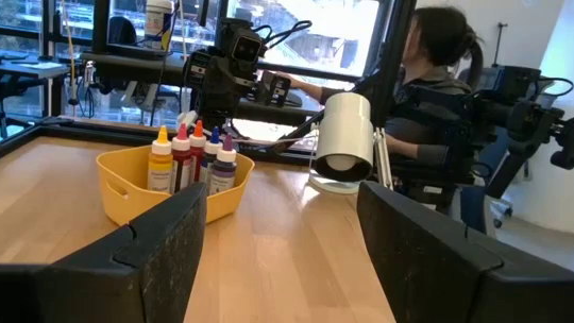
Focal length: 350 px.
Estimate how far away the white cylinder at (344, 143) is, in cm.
67.6
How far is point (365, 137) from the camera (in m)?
0.625
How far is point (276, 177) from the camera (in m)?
0.694
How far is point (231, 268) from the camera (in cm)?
39.5
